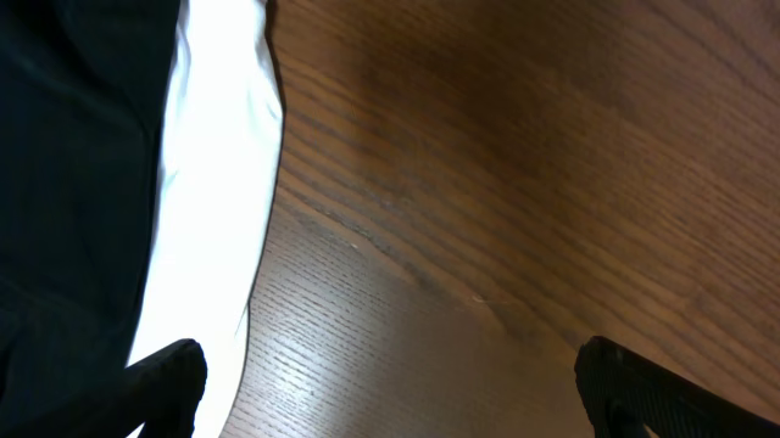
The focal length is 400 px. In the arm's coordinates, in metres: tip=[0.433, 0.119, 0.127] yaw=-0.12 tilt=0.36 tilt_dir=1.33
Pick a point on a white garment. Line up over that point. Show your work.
White garment: at (223, 108)
Where the gripper would land: (380, 254)
Error right in the picture: about -0.084 m
Error up in the picture: about 0.080 m
Picture right, in the arm's axes = (cos(yaw), sin(yaw)) = (cos(-0.12), sin(-0.12)) = (0.993, -0.120)
Picture up, in the arm's axes = (-sin(yaw), cos(yaw)) = (0.120, 0.993)
Move = error right * picture right + error up * picture up = -0.084 * (0.993, -0.120) + 0.080 * (0.120, 0.993) = (-0.074, 0.090) m
New position = tip + move = (0.433, 0.119) + (-0.074, 0.090) = (0.359, 0.209) m
Distance to move = sqrt((-0.074)^2 + 0.090^2) = 0.117 m
Lined up before the move (within 0.02 m)? 0.117 >= 0.02, so no
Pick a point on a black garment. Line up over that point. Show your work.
Black garment: at (85, 48)
Where the gripper would land: (380, 254)
Error right in the picture: about -0.146 m
Error up in the picture: about 0.107 m
Picture right, in the arm's axes = (cos(yaw), sin(yaw)) = (cos(-0.12), sin(-0.12)) = (0.993, -0.120)
Picture up, in the arm's axes = (-sin(yaw), cos(yaw)) = (0.120, 0.993)
Move = error right * picture right + error up * picture up = -0.146 * (0.993, -0.120) + 0.107 * (0.120, 0.993) = (-0.132, 0.124) m
New position = tip + move = (0.433, 0.119) + (-0.132, 0.124) = (0.301, 0.243) m
Distance to move = sqrt((-0.132)^2 + 0.124^2) = 0.181 m
Lined up before the move (within 0.02 m)? 0.181 >= 0.02, so no
